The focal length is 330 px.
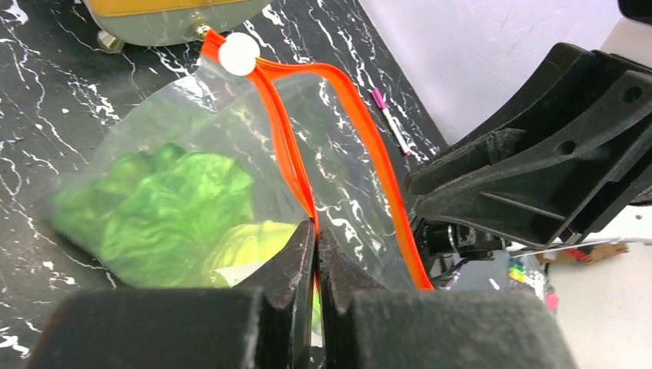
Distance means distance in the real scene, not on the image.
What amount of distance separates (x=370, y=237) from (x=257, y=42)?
34.4cm

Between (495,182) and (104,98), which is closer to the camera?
(495,182)

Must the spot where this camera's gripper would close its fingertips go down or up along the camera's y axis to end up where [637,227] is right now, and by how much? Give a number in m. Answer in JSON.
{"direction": "down", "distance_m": 0.033}

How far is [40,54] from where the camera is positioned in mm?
317

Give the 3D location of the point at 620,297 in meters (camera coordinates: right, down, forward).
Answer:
(2.058, 0.749, 2.246)

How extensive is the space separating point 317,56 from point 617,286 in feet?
9.488

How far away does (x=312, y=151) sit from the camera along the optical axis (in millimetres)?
503

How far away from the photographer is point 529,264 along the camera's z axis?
0.853m

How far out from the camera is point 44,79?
31.5 centimetres

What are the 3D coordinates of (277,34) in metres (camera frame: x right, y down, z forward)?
(-0.065, -0.237, 0.511)

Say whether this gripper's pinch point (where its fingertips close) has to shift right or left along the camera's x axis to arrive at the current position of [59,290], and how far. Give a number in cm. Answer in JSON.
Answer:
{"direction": "left", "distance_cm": 22.7}

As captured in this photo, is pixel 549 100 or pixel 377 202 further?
pixel 377 202

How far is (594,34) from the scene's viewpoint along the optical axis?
0.531 metres

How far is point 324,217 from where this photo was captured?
0.491 metres

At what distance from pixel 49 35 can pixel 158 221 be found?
25.5 cm

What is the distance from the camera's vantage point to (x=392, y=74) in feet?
2.235

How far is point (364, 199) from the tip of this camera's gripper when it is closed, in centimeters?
40.9

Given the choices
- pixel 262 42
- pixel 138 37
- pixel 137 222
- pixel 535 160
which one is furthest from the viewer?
pixel 262 42

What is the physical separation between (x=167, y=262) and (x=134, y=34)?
0.233 meters

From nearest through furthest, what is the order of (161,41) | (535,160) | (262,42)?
1. (535,160)
2. (161,41)
3. (262,42)

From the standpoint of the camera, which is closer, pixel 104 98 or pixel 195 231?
pixel 195 231

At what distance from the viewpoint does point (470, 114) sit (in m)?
0.717

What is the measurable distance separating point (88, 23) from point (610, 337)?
2940 mm

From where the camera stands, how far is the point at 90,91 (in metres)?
0.337

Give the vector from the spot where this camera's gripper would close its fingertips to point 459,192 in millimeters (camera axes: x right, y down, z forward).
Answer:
(80, -16, 37)

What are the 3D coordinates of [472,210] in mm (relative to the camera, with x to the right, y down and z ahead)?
(89, 13, 193)

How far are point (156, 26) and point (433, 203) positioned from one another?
313mm
